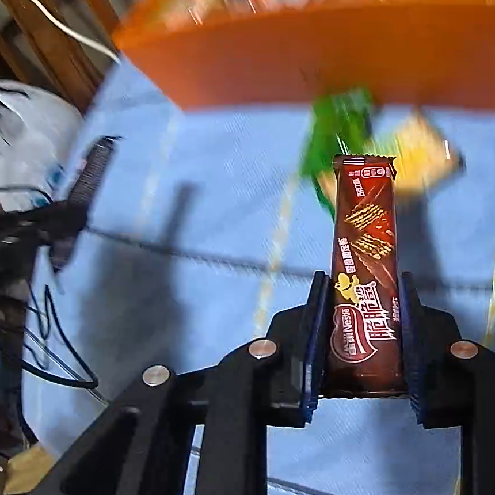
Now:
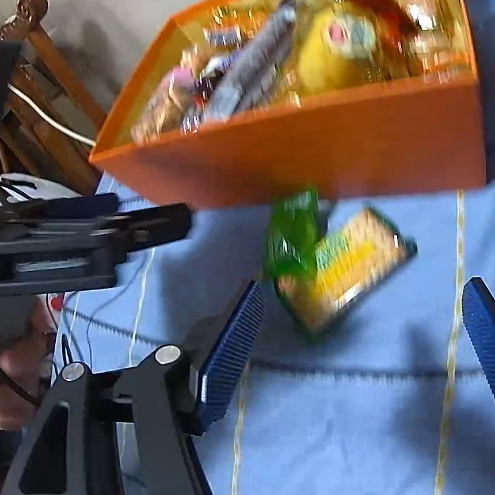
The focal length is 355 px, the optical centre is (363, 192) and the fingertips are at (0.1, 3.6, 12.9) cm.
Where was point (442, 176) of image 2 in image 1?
out of view
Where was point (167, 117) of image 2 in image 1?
[208, 6]
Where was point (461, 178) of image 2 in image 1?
out of view
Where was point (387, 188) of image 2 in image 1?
[440, 99]
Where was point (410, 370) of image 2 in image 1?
[453, 282]
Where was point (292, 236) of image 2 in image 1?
[342, 132]
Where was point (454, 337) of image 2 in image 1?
out of view
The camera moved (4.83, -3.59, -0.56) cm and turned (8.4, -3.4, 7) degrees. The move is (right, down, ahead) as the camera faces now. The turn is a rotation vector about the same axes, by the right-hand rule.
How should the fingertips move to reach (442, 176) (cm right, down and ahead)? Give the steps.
Same point in image 1: out of view, so can't triangulate
Estimated depth: about 23.6 cm
Right of the camera: about 5.4 cm
Down from the camera: about -1.1 cm
From the fingertips = (right, down, depth) - fingertips = (5.4, -1.1, 23.6) - (0.1, 3.6, 12.9) = (5.3, -4.7, 10.7) cm
Between the fingers? no
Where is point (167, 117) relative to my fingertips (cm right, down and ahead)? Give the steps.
Same point in image 1: (208, 6)
Lens distortion: significant, but it mostly cancels in the depth
With the camera's turn undone = (208, 6) rotated by (-8.4, 3.4, -7) degrees = (224, 88)
Parallax in x = 224 - 167 = 57 px
Pixels from centre = 224 - 363 = -139 px
Depth = (focal length * move right - pixels from centre * move ahead) / parallax = (355 * 4.83 - (-139) * (-0.56)) / 57 = (1714.65 - 77.84) / 57 = 1636.81 / 57 = 28.7 cm
Right of the camera: about -18.2 cm
Down from the camera: about -6.9 cm
From the fingertips = (right, down, depth) - fingertips = (-18.2, -6.9, 28.7) - (0.1, 3.6, 12.9) = (-18.3, -10.5, 15.8) cm
Between the fingers? no
